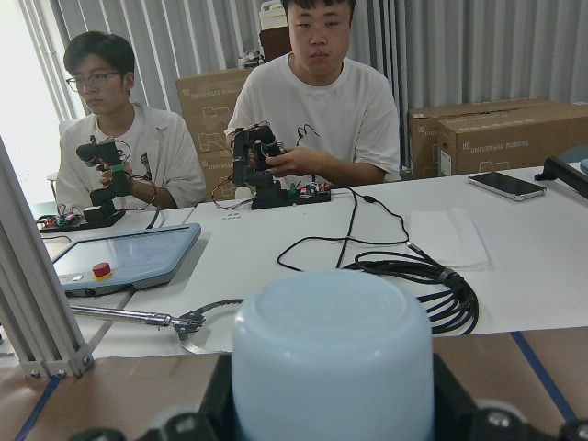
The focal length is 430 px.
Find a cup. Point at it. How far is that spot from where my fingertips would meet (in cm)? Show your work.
Where the fingertips would meet: pixel (327, 374), depth ≈ 16.0 cm
Cup: pixel (332, 355), depth ≈ 10.4 cm
Ahead = object depth - fingertip depth = 10.4 - 16.0 = -5.6 cm
Right of the fingertips ≈ -0.3 cm
Down from the fingertips ≈ -2.5 cm
Straight-line distance = √(ahead² + right² + down²) = √((-5.6)² + (-0.3)² + (-2.5)²) = 6.1 cm
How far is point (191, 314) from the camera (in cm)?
63.8
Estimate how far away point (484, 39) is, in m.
3.002
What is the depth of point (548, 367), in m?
0.384
